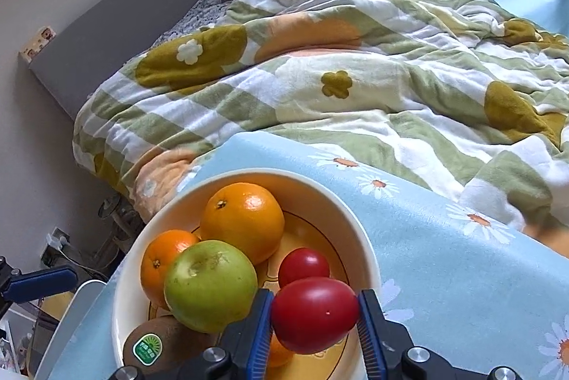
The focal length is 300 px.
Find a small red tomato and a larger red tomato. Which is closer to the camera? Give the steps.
Small red tomato: pixel (303, 266), depth ~ 17.4 cm
Larger red tomato: pixel (315, 315), depth ~ 10.1 cm
Depths: 10.1 < 17.4
Answer: larger red tomato
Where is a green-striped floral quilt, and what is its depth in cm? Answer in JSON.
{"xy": [384, 88], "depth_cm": 51.7}
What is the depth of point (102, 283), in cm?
22.0
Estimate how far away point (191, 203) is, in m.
0.226
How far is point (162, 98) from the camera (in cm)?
66.7
